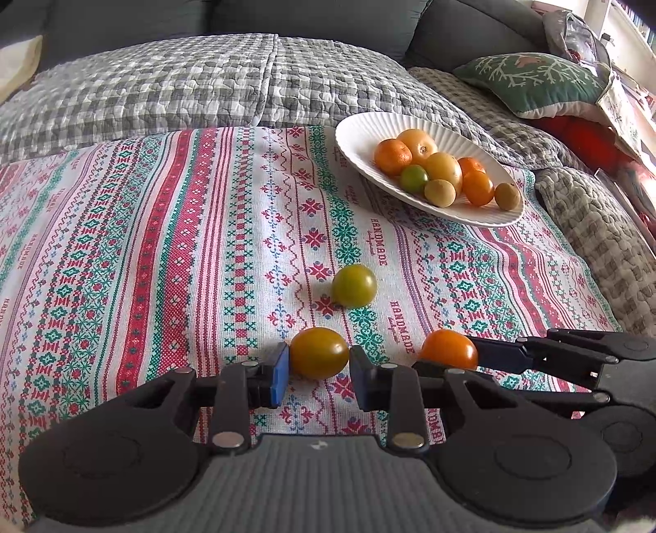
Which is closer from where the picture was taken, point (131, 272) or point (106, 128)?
point (131, 272)

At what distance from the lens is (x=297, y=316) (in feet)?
0.619

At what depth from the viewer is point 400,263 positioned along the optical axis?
22.7cm

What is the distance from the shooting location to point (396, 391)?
0.280 feet

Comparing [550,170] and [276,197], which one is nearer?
[276,197]

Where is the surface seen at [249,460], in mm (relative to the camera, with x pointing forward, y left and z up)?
(54, 14, -37)

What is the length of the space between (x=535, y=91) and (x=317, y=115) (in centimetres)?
43.4

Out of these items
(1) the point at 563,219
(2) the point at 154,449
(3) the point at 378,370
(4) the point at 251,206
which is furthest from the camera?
(1) the point at 563,219

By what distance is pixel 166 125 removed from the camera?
290 mm

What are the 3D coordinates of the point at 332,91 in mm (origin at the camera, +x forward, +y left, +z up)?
(332, -17, 238)

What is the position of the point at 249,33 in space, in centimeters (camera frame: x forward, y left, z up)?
(56.2, 17.4, 61.5)

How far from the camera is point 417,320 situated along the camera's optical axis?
0.668ft

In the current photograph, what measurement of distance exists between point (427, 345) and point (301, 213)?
137 mm

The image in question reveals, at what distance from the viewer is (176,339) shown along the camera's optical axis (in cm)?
16.2

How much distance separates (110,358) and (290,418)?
0.361ft

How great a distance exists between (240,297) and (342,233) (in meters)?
0.093

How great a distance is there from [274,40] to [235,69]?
365mm

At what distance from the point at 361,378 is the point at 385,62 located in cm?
71.6

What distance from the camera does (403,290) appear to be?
0.217 meters

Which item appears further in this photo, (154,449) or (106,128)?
(106,128)

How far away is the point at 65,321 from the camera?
0.498 feet

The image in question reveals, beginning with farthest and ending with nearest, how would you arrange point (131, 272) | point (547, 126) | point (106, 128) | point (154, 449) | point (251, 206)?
point (547, 126) > point (106, 128) > point (251, 206) > point (131, 272) > point (154, 449)

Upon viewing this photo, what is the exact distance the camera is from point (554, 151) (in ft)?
1.193
